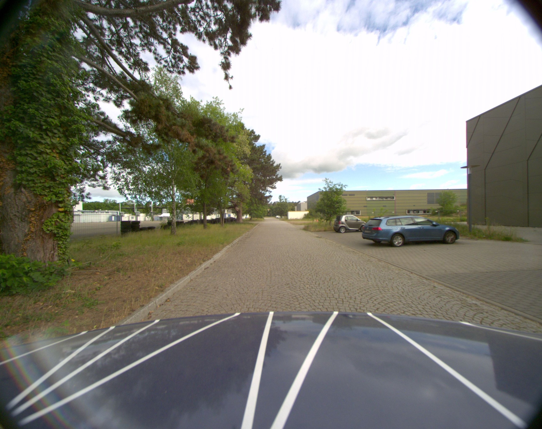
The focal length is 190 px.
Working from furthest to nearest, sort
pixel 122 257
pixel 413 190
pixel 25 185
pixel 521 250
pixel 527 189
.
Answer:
1. pixel 413 190
2. pixel 527 189
3. pixel 521 250
4. pixel 122 257
5. pixel 25 185

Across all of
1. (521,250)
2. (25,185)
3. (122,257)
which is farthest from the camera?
(521,250)

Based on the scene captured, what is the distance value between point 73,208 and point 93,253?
4.81 m

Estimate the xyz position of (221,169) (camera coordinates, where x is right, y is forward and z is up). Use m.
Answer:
(-1.89, 7.09, 1.74)

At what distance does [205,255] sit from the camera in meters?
7.45

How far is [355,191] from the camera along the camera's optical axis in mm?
71991

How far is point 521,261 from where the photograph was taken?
617 centimetres

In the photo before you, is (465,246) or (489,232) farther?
(489,232)

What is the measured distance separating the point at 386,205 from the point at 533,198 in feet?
208

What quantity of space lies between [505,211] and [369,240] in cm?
1487

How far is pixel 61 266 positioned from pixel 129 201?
985 centimetres

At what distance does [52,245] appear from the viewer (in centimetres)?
354

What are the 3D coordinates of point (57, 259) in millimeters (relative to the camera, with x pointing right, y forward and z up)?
(-4107, 3636, -819)

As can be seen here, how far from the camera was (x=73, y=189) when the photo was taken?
365 cm

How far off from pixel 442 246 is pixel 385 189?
72.3 m

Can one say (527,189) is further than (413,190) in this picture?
No

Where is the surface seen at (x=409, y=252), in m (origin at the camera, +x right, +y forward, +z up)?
(6.04, 8.37, -1.56)

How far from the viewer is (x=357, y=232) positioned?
1726cm

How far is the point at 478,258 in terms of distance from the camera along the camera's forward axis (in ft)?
22.4

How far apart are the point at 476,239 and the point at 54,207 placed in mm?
16745

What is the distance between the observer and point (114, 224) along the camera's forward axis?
1441 cm

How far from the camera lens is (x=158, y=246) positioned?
28.9 ft

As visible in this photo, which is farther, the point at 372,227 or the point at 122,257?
the point at 372,227
